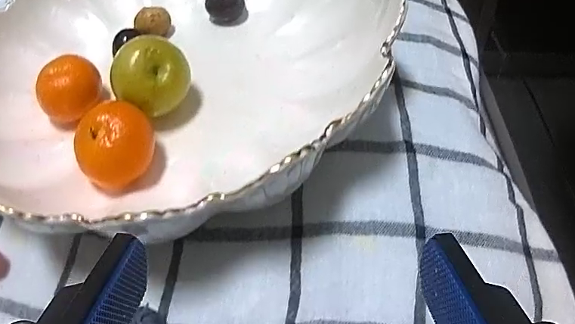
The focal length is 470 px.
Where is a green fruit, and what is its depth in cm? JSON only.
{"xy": [149, 74], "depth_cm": 25.1}
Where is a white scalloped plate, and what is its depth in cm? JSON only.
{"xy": [287, 81], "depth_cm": 29.7}
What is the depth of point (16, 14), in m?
0.299
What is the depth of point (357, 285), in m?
0.205
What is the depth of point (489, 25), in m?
0.813
